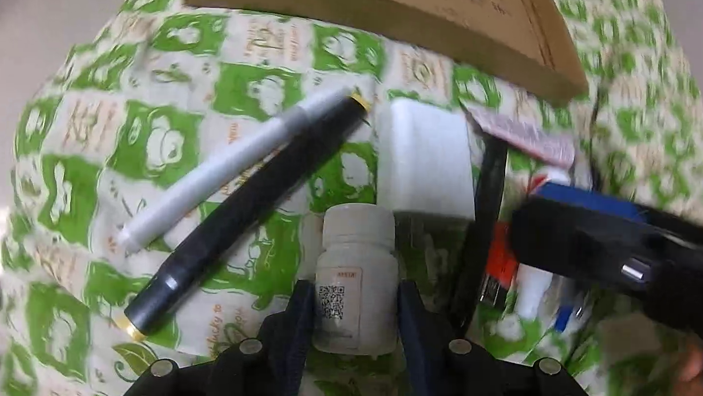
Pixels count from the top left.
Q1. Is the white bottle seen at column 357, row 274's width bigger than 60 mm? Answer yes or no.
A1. no

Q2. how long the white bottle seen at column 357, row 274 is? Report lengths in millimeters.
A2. 56

